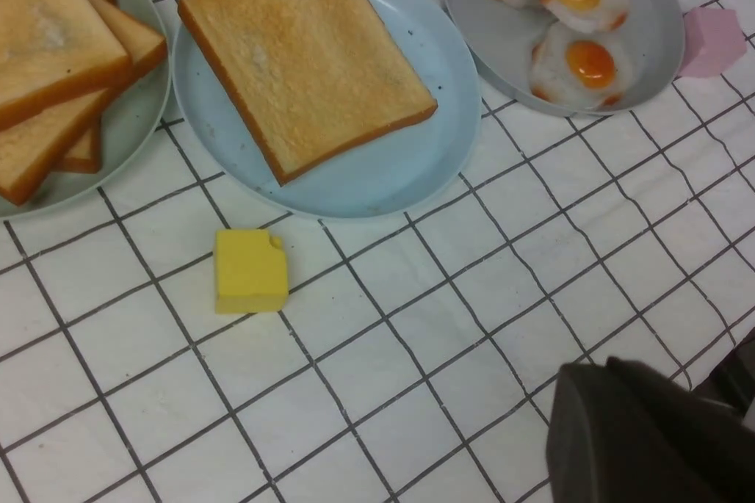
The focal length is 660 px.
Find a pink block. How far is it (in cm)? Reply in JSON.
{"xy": [710, 40], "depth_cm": 46.3}
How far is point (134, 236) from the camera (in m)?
0.35
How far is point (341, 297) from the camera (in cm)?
36.8
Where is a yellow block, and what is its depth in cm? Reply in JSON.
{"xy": [250, 270], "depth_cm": 32.5}
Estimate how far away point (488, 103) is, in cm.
43.9
